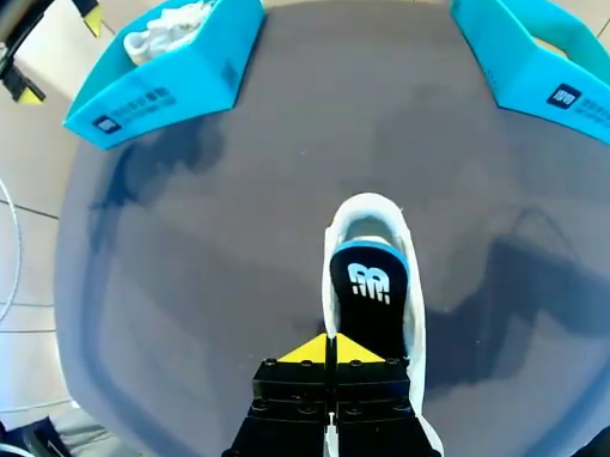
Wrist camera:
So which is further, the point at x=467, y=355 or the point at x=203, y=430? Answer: point at x=203, y=430
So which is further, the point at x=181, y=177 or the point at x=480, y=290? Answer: point at x=181, y=177
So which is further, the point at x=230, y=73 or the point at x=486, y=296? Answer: point at x=230, y=73
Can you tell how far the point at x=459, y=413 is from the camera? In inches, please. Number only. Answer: 8.0
